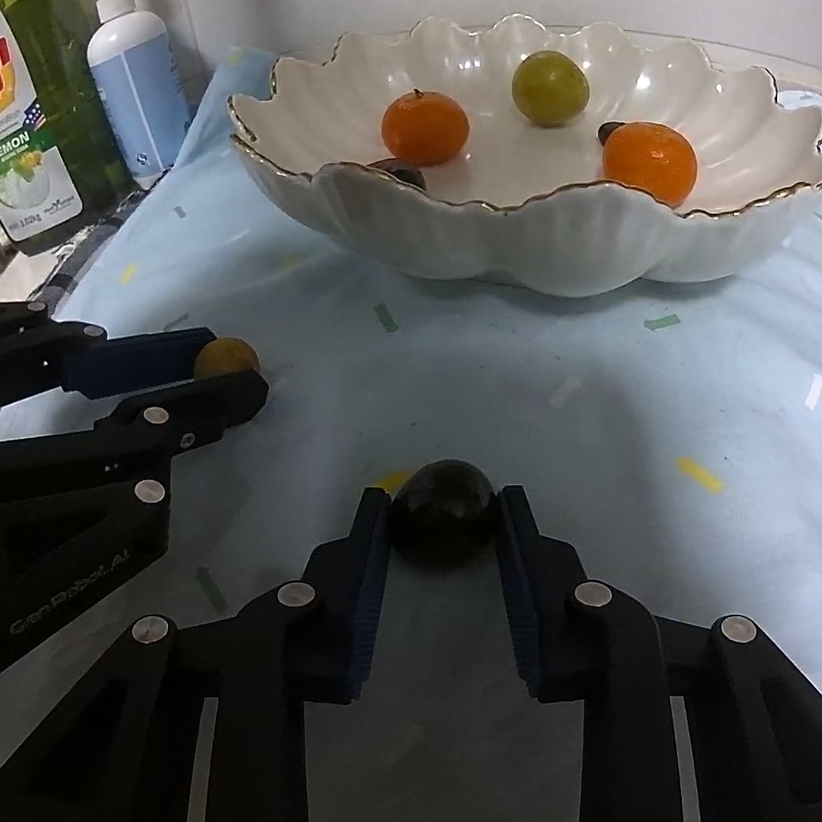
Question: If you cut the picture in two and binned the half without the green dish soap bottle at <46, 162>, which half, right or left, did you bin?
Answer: right

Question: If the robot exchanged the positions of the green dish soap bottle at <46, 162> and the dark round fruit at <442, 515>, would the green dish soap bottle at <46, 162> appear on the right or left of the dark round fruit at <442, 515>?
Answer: right

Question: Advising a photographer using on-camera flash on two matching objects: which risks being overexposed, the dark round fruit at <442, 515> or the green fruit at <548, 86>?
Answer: the dark round fruit

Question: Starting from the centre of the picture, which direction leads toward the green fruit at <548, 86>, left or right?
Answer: right

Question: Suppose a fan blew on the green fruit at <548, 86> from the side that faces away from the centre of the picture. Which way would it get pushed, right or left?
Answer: left

